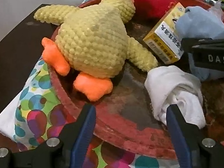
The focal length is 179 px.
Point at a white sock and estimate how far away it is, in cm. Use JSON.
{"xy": [174, 91], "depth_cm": 16.9}
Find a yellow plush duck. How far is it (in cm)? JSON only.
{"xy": [92, 39], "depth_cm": 17.8}
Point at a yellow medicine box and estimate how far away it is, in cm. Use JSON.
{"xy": [164, 36], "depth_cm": 22.9}
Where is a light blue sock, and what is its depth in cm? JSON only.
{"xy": [203, 30], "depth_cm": 20.4}
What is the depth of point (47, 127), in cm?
17.7
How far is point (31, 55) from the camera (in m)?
0.456
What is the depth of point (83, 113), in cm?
10.1
